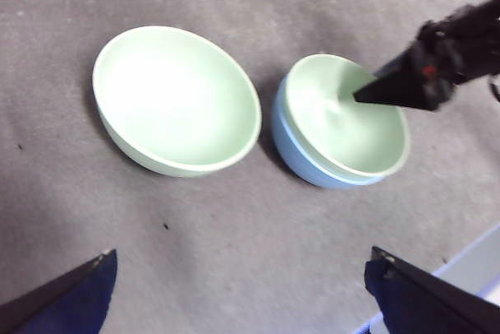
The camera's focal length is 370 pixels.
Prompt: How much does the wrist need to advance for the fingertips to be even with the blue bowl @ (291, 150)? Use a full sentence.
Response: The fingertips would come level with the blue bowl @ (291, 150) after a forward move of 22.2 centimetres.

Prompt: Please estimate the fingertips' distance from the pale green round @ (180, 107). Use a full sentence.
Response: Distance from the claw tips to the pale green round @ (180, 107) is estimated at 25.2 centimetres.

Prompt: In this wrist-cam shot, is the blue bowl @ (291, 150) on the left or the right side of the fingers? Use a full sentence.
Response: In this image, the blue bowl @ (291, 150) sits on the gripper's right.

